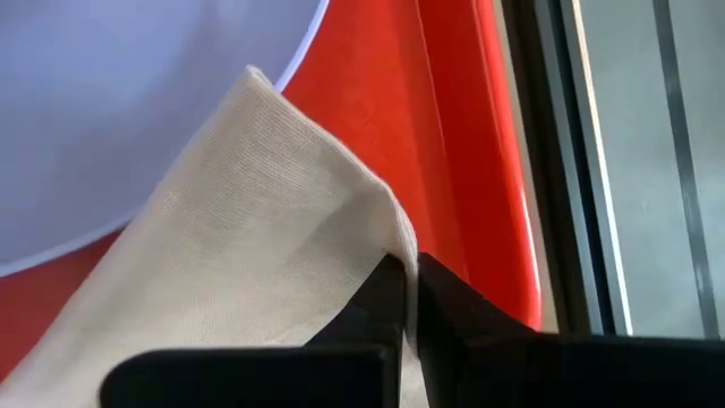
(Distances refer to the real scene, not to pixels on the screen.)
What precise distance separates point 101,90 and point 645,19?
1766mm

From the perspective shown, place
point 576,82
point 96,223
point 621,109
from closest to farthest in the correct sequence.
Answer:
point 96,223, point 576,82, point 621,109

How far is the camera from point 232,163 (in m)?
0.111

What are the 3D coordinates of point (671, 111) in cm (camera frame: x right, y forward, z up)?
(112.6, 135.4, 34.9)

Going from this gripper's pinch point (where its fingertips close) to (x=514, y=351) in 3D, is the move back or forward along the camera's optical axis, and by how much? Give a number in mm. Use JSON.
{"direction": "back", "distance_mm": 67}

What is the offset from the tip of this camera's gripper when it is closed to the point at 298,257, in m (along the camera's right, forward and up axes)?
(-0.034, 0.018, 0.001)

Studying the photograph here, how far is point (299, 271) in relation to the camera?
12.9cm

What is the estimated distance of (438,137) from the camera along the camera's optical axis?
0.157 meters

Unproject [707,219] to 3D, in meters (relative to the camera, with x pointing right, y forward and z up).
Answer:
(1.321, 1.420, -0.052)

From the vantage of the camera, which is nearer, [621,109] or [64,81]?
[64,81]

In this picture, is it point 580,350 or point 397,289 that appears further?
point 397,289

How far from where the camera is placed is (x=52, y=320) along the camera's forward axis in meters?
0.120

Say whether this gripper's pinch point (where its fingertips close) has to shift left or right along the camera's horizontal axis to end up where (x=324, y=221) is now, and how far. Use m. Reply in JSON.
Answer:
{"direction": "left", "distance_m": 0.025}

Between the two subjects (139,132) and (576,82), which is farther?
(576,82)

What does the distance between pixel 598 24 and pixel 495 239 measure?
4.927ft

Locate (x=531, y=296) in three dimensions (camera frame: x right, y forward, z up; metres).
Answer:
(0.064, 0.142, -0.035)

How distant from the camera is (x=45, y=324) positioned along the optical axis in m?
0.119

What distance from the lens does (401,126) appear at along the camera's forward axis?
0.153 metres

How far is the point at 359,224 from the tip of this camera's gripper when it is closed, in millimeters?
20

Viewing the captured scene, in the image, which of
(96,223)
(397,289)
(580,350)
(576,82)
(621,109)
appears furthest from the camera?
(621,109)

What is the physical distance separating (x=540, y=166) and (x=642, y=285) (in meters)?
1.474

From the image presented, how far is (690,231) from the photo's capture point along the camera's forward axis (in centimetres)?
136.6

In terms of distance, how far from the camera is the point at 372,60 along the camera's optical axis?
0.150 metres

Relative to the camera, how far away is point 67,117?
11.6 centimetres

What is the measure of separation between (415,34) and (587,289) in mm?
132

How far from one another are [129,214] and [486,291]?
0.132 m

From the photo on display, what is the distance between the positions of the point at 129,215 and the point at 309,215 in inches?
2.05
